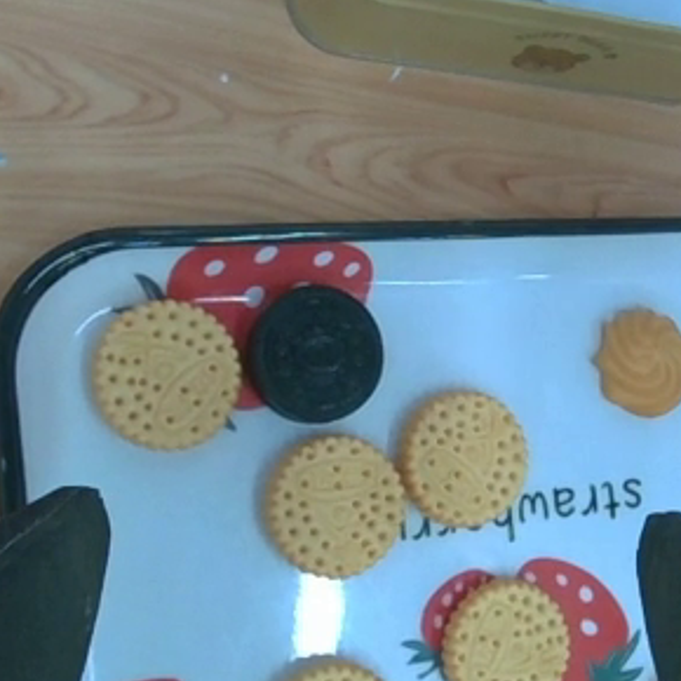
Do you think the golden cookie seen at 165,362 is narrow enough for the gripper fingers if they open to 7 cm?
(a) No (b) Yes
(b)
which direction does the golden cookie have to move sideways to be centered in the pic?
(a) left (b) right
(b)
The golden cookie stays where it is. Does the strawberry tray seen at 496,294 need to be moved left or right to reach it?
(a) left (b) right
(a)
